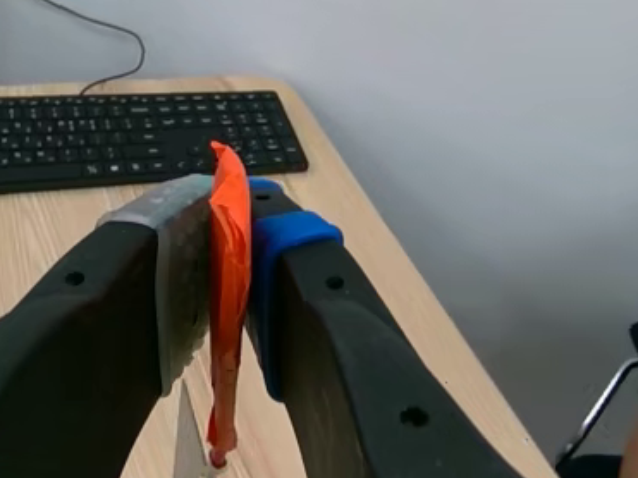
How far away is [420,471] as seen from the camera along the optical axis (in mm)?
62

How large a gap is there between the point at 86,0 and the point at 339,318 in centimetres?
79.9

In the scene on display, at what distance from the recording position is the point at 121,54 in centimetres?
80.8

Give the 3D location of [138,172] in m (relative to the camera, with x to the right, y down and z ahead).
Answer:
(-0.161, -0.059, 0.593)

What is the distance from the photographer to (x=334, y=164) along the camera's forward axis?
2.273 feet

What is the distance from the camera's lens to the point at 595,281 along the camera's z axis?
830 millimetres

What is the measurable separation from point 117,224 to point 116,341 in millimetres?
19

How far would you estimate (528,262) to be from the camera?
83.8 cm

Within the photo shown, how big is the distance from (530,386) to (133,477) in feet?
2.266

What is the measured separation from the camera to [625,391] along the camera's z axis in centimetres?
77.3

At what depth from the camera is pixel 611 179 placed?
73.8 centimetres

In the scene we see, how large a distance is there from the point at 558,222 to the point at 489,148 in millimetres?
126

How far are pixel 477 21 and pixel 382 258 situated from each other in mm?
260

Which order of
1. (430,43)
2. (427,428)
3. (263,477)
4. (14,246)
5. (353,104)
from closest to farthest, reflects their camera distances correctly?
(427,428), (263,477), (14,246), (430,43), (353,104)

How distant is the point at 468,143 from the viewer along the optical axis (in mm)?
756

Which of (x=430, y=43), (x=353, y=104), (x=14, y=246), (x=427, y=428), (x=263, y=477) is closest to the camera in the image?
(x=427, y=428)

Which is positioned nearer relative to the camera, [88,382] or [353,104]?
[88,382]

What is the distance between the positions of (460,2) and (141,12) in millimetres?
364

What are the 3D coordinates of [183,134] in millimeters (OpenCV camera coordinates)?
(-131, -100, 638)

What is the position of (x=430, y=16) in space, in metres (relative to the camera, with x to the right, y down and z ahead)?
(0.113, -0.227, 0.675)

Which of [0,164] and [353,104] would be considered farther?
[353,104]

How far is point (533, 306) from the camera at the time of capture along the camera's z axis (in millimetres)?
882
